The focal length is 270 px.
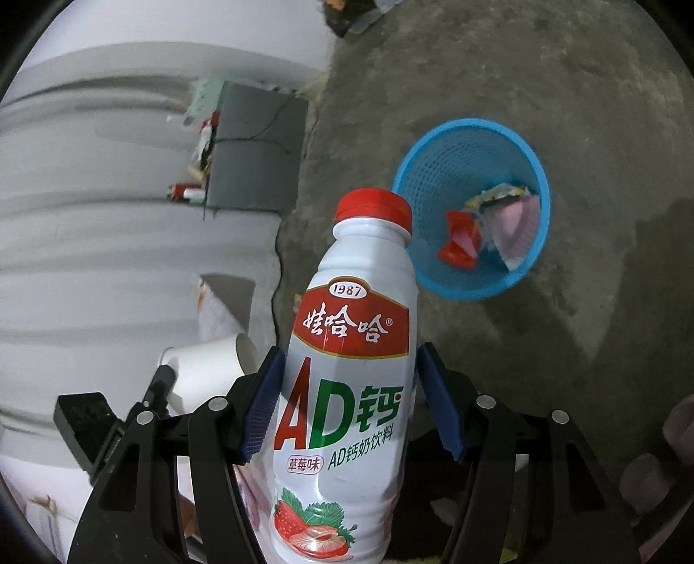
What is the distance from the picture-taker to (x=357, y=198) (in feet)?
0.402

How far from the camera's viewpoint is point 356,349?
0.092 meters

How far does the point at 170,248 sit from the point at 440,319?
109.8 centimetres

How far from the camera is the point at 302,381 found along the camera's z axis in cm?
9.3

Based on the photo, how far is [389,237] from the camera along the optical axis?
0.121 metres

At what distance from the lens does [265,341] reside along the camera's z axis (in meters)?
1.342

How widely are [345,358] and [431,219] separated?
0.382m

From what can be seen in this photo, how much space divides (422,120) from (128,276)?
1262mm

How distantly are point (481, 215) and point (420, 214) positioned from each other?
4.37 inches

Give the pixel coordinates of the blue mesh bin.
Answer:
(434, 174)

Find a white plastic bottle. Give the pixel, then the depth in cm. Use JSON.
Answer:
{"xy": [351, 347], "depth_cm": 9.2}

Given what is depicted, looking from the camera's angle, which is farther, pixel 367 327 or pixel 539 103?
pixel 539 103

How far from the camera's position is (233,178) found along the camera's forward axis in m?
0.929

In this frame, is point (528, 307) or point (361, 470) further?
point (528, 307)

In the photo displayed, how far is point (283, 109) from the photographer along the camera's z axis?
37.79 inches

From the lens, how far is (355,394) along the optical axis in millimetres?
88

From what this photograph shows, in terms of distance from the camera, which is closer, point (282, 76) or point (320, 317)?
point (320, 317)

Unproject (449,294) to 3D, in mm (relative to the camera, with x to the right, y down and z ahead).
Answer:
(125, 10, 336)

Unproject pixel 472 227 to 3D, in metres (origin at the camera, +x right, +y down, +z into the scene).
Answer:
(0.199, -0.101, 0.413)
